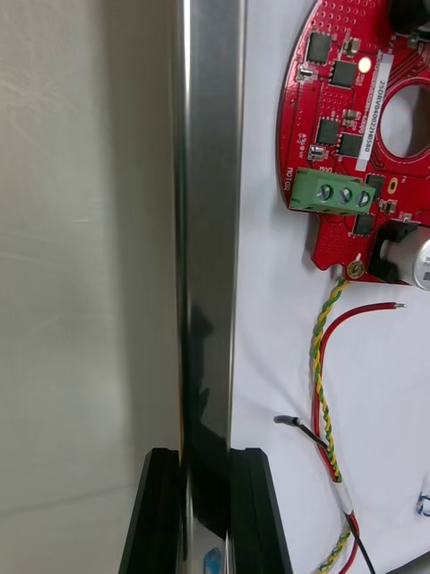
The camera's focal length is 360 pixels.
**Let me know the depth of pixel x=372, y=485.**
approximately 22.9 cm

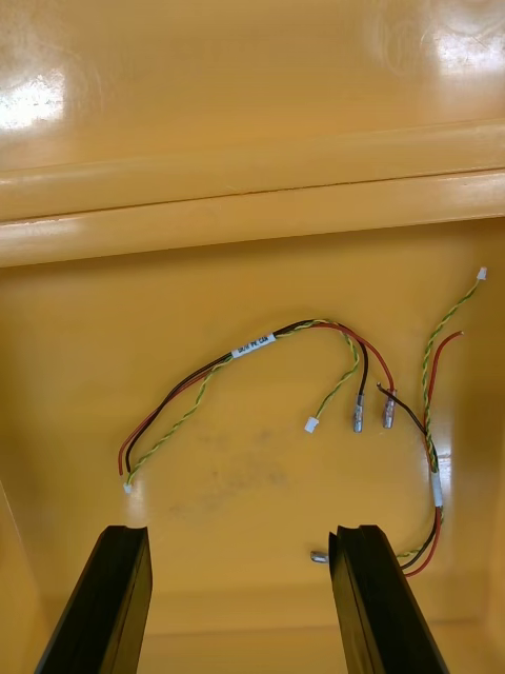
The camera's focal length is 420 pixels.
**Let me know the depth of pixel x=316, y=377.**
approximately 22.6 cm

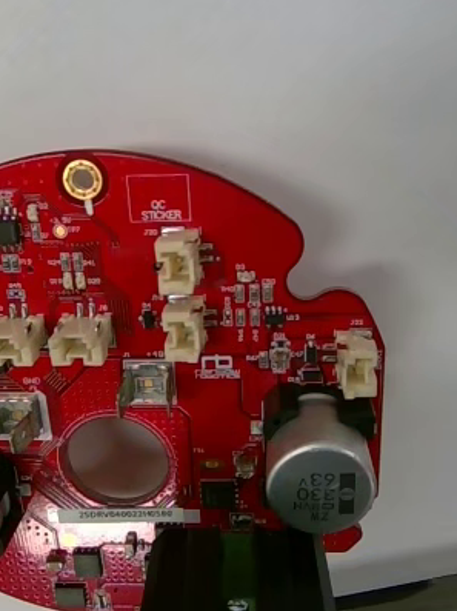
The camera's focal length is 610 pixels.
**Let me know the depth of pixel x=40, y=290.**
approximately 9.8 cm

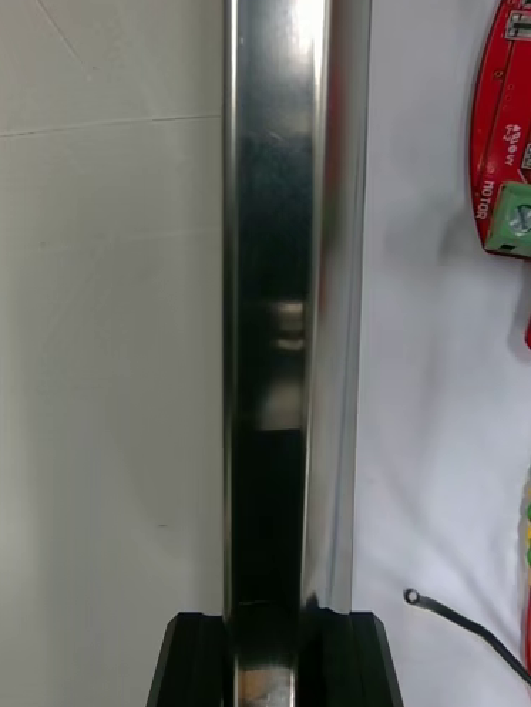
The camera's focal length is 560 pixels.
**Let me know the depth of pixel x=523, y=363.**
approximately 9.7 cm

